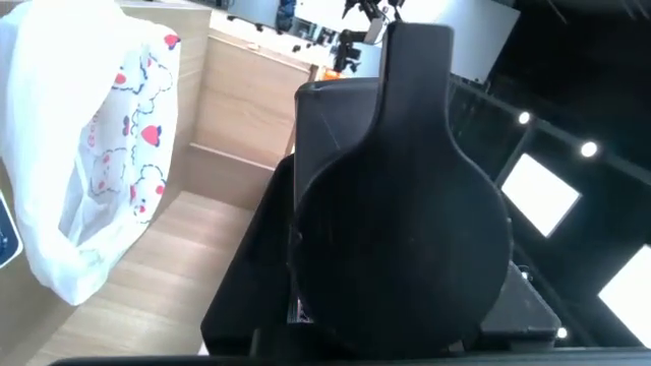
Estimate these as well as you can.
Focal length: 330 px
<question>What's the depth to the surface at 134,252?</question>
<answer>It's roughly 64 cm from the lens.</answer>
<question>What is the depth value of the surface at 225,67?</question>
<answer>That's 78 cm.</answer>
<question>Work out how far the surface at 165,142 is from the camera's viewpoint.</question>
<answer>The camera is 45 cm from the surface at 165,142.</answer>
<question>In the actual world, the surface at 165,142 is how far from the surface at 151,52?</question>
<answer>Close to 12 cm.</answer>
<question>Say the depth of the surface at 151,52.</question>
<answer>Looks like 40 cm.</answer>
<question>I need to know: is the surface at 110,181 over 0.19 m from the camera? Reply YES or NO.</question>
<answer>YES</answer>
